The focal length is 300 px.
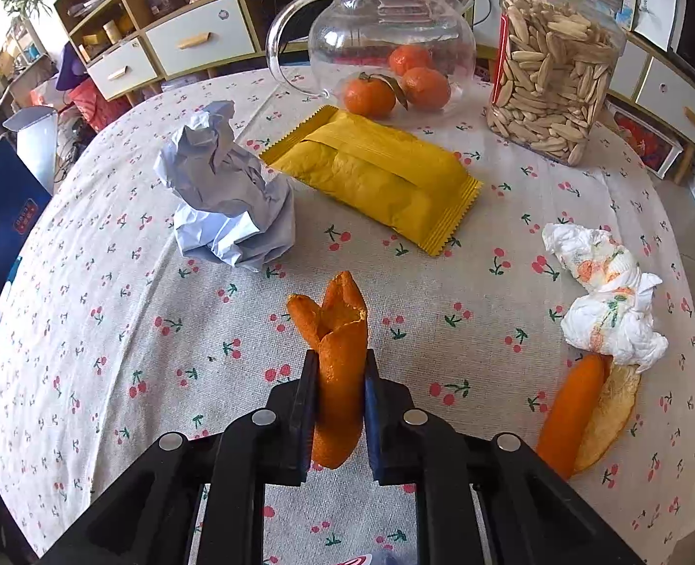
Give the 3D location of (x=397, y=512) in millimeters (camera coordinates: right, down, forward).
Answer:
(23, 103, 106)

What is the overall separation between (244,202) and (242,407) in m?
0.099

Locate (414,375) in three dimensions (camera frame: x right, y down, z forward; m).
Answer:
(0.031, 0.043, 0.135)

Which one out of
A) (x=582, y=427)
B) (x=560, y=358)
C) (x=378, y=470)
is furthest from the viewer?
(x=560, y=358)

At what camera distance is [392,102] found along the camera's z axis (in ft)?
0.663

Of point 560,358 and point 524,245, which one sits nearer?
point 560,358

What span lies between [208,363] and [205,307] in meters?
0.034

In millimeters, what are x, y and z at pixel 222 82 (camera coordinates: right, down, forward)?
(-150, -242, 287)

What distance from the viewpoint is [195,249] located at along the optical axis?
156mm

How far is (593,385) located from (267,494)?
0.164 metres

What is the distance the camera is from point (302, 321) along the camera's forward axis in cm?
11.9

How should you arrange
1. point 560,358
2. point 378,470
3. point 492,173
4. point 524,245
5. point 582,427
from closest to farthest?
1. point 378,470
2. point 582,427
3. point 560,358
4. point 524,245
5. point 492,173

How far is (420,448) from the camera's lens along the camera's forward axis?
6.8 cm

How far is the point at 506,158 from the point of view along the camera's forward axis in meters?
0.185

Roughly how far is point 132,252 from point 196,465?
0.617 ft

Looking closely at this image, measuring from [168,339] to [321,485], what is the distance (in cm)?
11.7

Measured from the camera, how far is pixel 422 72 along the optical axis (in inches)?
7.38

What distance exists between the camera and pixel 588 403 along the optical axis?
100 millimetres

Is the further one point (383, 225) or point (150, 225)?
point (150, 225)

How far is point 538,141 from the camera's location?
17.9 cm

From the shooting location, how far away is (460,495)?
0.050m

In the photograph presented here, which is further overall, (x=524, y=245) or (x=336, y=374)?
(x=524, y=245)

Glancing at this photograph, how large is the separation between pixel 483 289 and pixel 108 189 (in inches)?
13.82
